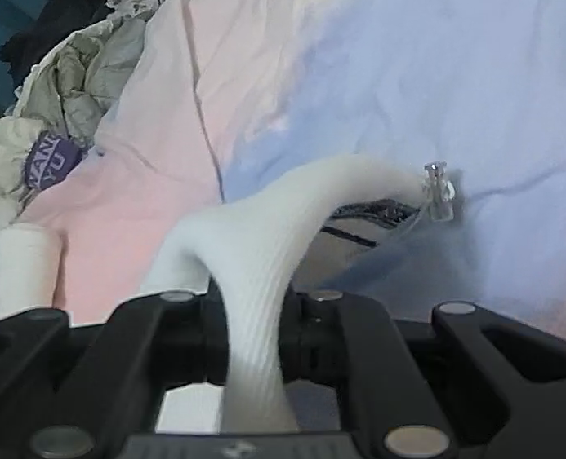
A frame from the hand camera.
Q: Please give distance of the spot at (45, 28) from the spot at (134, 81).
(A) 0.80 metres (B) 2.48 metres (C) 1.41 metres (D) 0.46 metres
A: A
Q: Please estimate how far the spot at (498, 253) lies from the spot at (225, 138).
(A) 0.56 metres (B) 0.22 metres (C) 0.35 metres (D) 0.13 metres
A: B
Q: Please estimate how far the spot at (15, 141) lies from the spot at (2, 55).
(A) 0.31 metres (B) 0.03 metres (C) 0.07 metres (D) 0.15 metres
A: A
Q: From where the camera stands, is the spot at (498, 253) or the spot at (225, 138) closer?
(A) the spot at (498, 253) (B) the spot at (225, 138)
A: A
